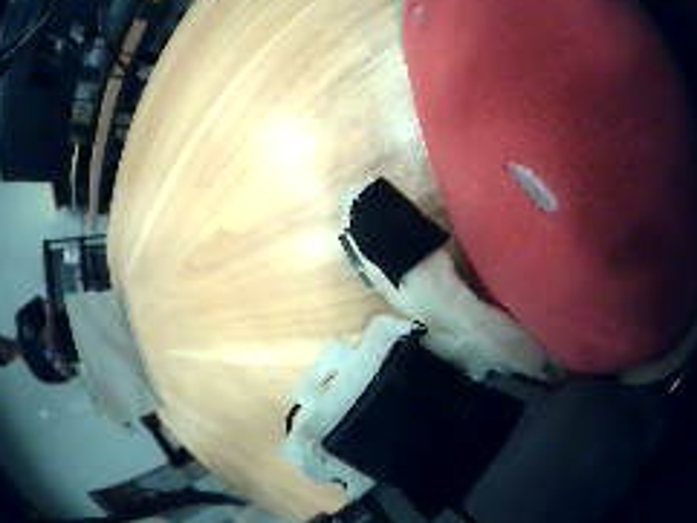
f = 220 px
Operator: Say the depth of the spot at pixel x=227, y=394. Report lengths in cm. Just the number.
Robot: 16.1
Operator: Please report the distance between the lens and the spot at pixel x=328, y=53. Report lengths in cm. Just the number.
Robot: 6.8
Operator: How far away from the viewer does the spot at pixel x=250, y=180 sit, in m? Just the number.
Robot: 0.101
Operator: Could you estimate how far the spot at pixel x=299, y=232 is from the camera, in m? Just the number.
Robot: 0.092
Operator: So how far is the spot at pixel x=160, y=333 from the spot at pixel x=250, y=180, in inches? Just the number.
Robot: 11.6
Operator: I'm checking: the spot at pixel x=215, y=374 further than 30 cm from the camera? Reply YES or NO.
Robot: NO
